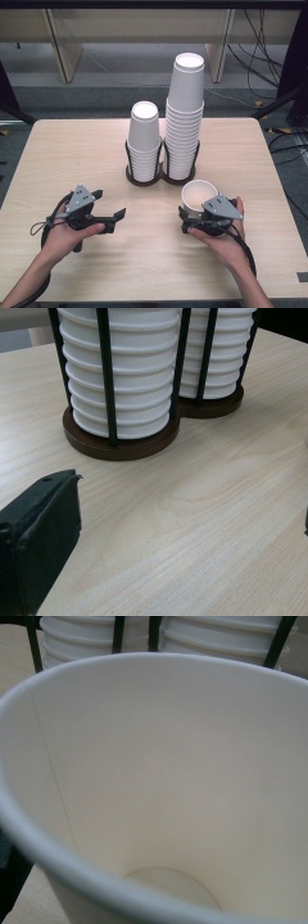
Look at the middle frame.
Please report the distance between the lens and the spot at pixel x=81, y=425. (Unit: mm)
234
For this image, determine the depth of the spot at pixel x=116, y=601. (Unit: mm)
149
How far is the spot at pixel x=19, y=543 from where the picture was taken? (Unit: mm)
65
Which is nearer to us in this shot, the spot at pixel x=248, y=418 or the spot at pixel x=157, y=513?
spot at pixel x=157, y=513
does the spot at pixel x=217, y=326 sit further than 560 mm away from the lens
(Y/N)
N
